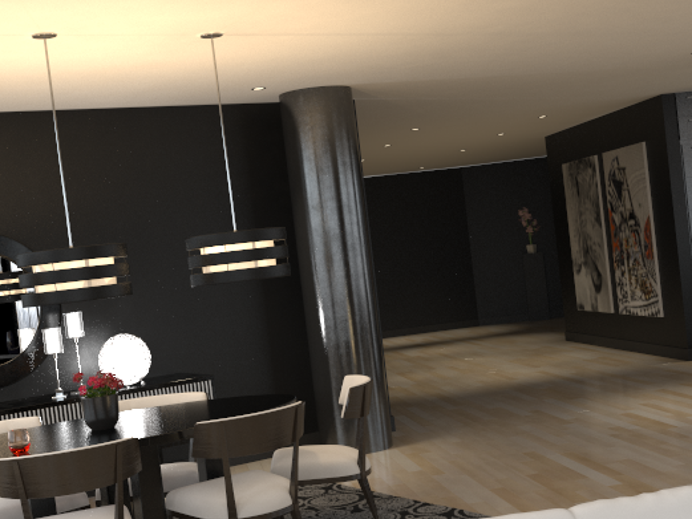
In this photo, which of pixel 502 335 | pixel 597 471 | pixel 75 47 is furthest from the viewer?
pixel 502 335

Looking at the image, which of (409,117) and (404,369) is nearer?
(409,117)

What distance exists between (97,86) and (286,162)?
2035 millimetres

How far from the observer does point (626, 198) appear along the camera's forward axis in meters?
13.0

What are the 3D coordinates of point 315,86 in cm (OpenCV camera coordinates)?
(-22, -126, 865)

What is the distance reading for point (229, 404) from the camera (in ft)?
20.6

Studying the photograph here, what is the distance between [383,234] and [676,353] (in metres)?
8.27

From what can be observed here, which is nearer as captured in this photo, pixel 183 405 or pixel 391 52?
pixel 183 405

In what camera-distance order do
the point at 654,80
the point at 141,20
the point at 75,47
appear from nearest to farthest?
the point at 141,20 → the point at 75,47 → the point at 654,80

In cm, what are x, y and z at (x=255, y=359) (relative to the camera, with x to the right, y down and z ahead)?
(-69, 77, 900)

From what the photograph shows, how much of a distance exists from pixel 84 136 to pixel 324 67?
1.87 metres

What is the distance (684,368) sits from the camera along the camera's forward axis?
11370 mm

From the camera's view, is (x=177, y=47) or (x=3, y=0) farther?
(x=177, y=47)

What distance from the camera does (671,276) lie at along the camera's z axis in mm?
12098

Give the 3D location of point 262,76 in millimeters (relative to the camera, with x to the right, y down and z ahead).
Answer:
(-556, -1219, 7883)

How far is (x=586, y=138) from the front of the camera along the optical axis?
14072mm

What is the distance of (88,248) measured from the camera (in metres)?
5.61

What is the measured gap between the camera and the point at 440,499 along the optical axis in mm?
6818

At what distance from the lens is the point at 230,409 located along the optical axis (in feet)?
19.8

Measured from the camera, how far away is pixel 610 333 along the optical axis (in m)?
14.0

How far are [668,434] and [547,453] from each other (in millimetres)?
880

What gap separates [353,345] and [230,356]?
0.97m

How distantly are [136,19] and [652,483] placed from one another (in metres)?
3.77
